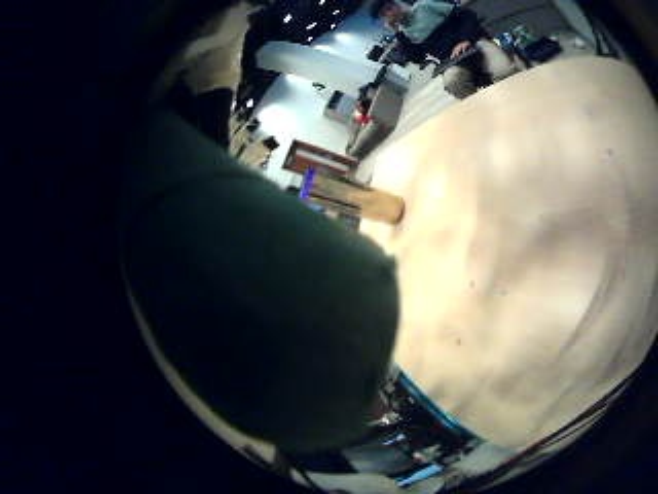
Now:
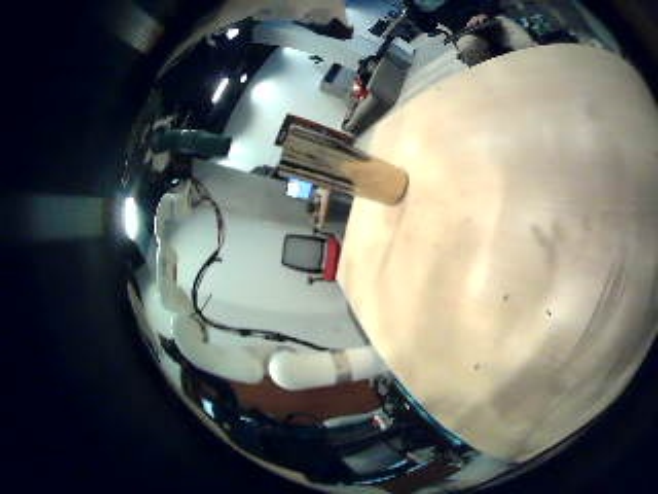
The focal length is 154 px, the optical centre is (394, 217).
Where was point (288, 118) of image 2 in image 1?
[295, 144]
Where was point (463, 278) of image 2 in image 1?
[444, 273]
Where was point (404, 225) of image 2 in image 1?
[403, 239]
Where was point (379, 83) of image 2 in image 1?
[379, 109]
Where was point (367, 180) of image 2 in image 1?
[370, 205]
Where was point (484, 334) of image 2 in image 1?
[461, 313]
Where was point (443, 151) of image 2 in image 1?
[428, 181]
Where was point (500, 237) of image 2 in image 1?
[466, 241]
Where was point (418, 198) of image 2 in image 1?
[415, 217]
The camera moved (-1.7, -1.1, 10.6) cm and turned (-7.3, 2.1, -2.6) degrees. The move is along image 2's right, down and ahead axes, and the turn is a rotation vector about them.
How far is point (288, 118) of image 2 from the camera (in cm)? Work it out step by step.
Same point in image 1: (295, 144)
Lens distortion: too large to triangulate
Depth ≈ 256.1 cm
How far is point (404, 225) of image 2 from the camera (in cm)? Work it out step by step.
Same point in image 1: (403, 239)
Lens distortion: small
Without the rotation = (403, 239) rotated by (7.3, -2.1, 2.6) degrees = (397, 219)
Shift in x = 397 - 404 = -7 px, too small to triangulate
Depth ≈ 35.3 cm
